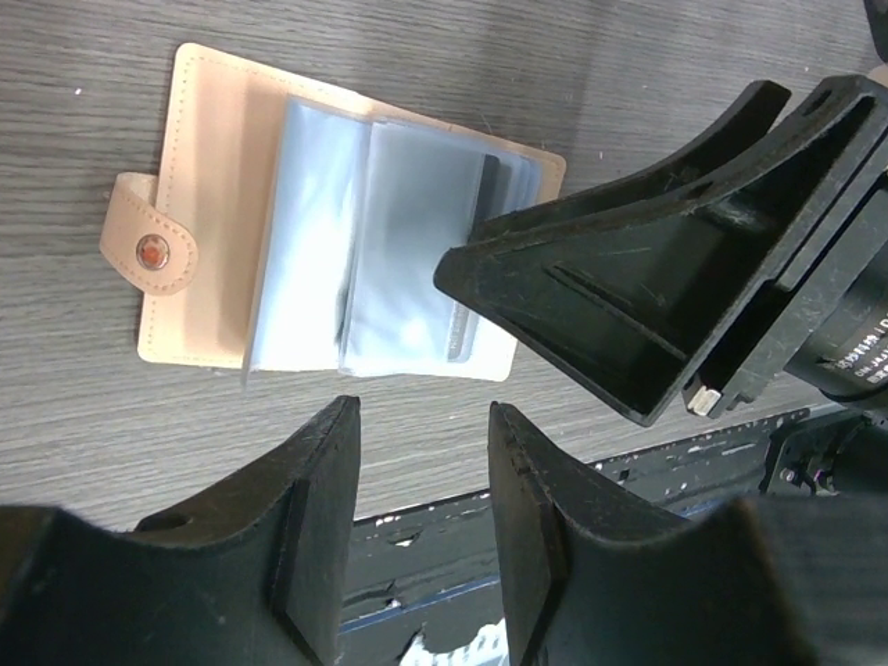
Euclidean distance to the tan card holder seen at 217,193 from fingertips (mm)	110
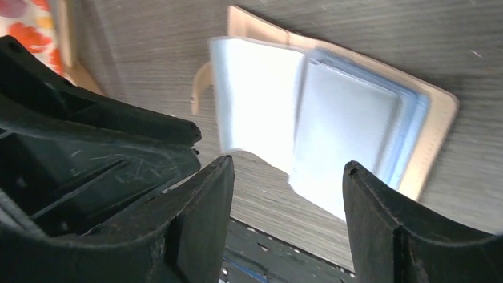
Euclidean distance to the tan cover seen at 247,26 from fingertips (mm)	121
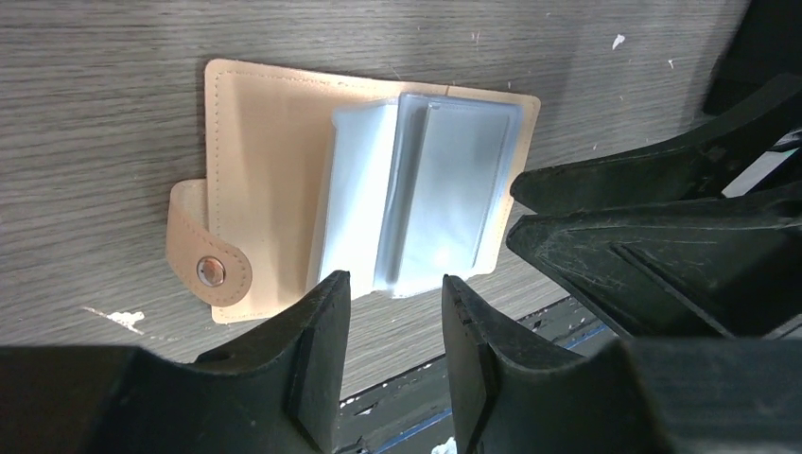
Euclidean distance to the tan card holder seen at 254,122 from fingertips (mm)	76
